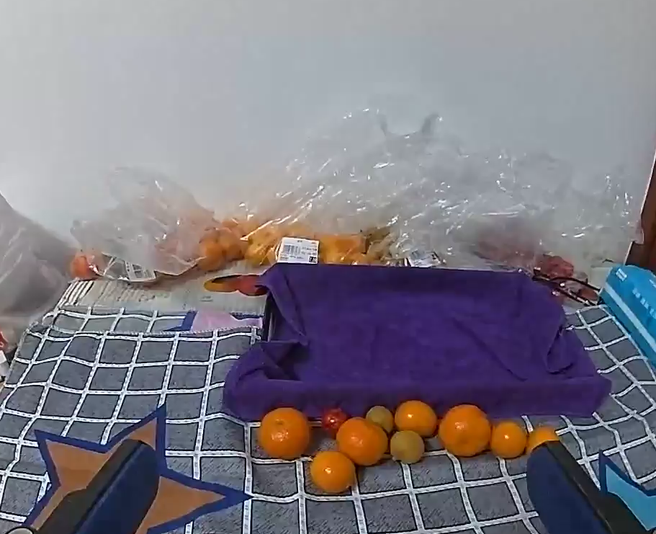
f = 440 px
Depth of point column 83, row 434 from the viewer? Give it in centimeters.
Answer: 31.9cm
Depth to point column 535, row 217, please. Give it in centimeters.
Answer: 50.6cm
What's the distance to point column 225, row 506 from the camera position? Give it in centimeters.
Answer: 27.5cm
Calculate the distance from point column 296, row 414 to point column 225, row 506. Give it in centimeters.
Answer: 9.2cm
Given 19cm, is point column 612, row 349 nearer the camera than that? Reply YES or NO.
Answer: NO
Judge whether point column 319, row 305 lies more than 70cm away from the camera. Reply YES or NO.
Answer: NO
